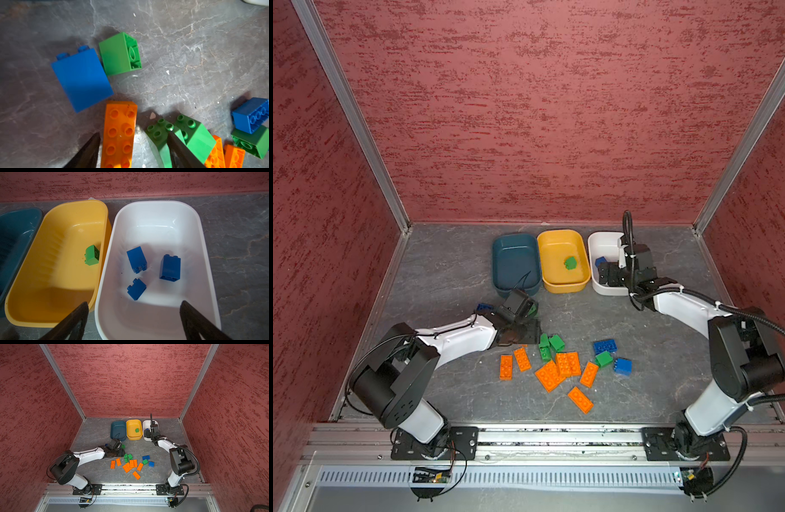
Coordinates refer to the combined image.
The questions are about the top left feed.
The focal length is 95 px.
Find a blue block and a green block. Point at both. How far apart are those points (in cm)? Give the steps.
Blue block: pixel (82, 79), depth ~ 7.3 cm
Green block: pixel (119, 53), depth ~ 8.6 cm
Gap in the image plane ~ 3.5 cm
Depth gap = 8.6 - 7.3 = 1.3 cm
Distance = sqrt(gap in the image plane**2 + depth gap**2) = sqrt(3.5**2 + 1.3**2) = 3.7 cm
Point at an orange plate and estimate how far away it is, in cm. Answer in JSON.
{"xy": [119, 131], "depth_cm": 8.5}
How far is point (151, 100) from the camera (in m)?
0.126
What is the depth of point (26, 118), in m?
0.088
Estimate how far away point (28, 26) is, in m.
0.086
